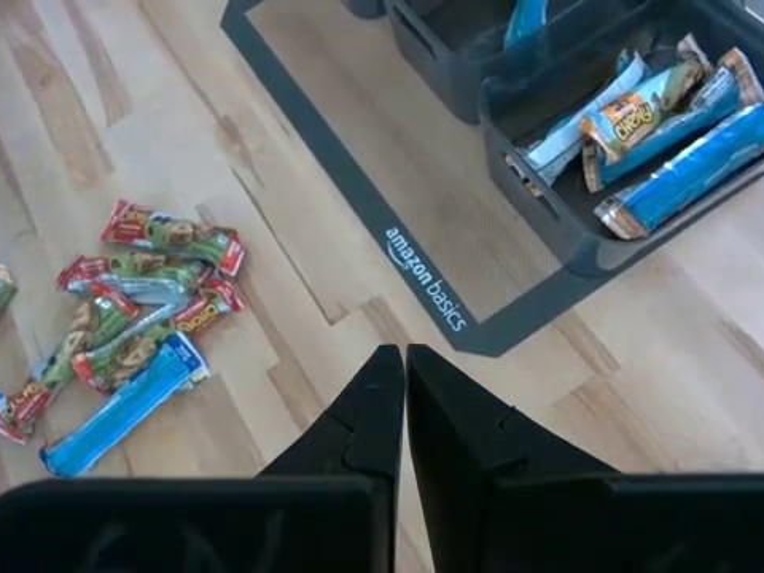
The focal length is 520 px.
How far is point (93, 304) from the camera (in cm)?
39.6
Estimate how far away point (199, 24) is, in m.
0.498
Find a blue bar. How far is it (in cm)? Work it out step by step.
Pixel: (124, 405)
Edge pixels: (45, 467), (196, 350)
Size in the image = sqrt((196 - 45)^2 + (467 - 350)^2) = 191 px
True size: about 13.0 cm
Depth = focal length * true size / size in the image = 520 * 13.0 / 191 = 35.4 cm
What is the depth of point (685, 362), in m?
0.323
